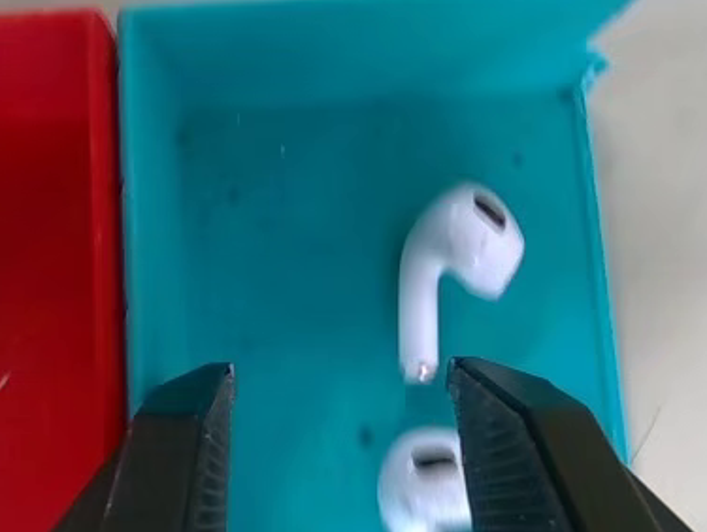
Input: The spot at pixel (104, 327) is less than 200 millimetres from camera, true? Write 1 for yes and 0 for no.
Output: 1
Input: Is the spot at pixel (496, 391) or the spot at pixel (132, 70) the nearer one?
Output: The spot at pixel (496, 391).
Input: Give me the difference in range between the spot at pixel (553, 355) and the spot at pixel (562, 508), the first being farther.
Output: 85 millimetres.
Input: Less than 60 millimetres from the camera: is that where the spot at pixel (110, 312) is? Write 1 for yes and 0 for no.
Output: 0
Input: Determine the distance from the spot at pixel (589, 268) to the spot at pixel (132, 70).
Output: 96 millimetres.
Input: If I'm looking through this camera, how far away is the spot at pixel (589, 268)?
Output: 155 millimetres.
